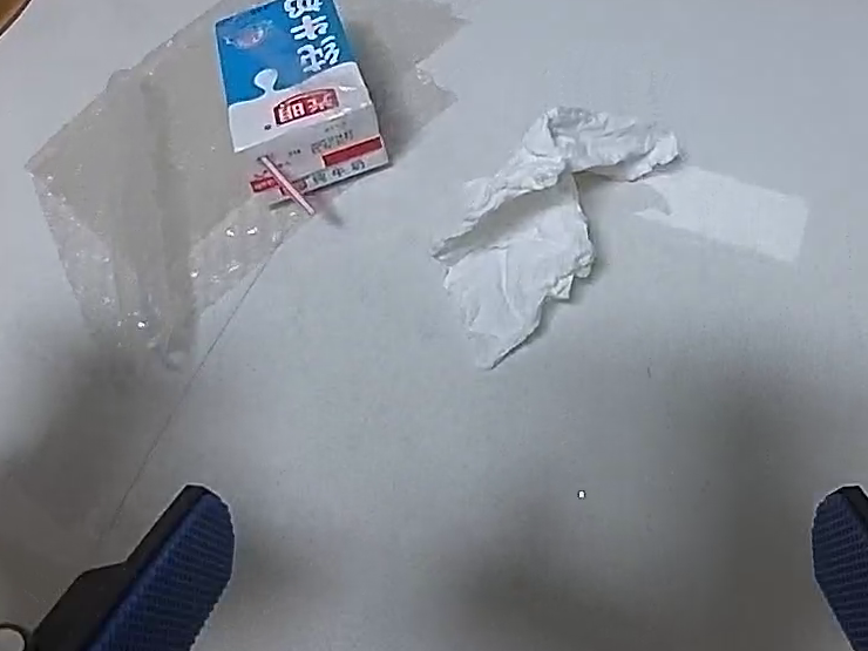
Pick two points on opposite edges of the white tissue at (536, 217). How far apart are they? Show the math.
Actual size ≈ 10.3 cm
Edges: (461, 311), (618, 117)
Size in the image = √((618 - 461)² + (311 - 117)²) = 250 px
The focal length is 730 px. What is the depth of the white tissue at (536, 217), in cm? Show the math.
Depth = focal length × actual size / size in the image = 730 × 10.3 / 250 = 30.1 cm
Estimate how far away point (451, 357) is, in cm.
27.7
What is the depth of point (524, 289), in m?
0.278
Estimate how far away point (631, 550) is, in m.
0.233
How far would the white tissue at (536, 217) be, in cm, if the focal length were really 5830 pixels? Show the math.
Depth = focal length × actual size / size in the image = 5830 × 10.3 / 250 = 240.2 cm
